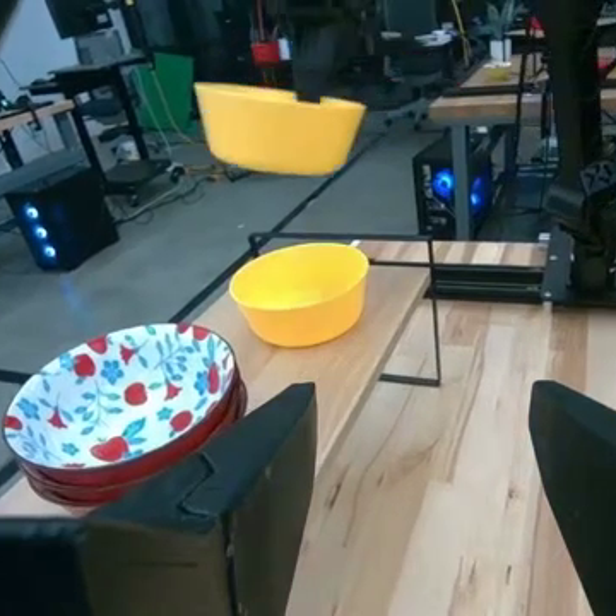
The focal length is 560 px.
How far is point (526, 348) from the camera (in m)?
0.664
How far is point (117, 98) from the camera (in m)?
3.908
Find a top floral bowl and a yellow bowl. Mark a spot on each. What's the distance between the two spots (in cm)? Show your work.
Top floral bowl: at (103, 413), depth ≈ 33.7 cm
Yellow bowl: at (300, 284), depth ≈ 49.0 cm
Offset across the image ≈ 13.1 cm
Depth offset = 49.0 - 33.7 = 15.3 cm
Straight-line distance = √(offset across the image² + depth offset²) = √(13.1² + 15.3²) = 20.1 cm
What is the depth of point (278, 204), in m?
3.730
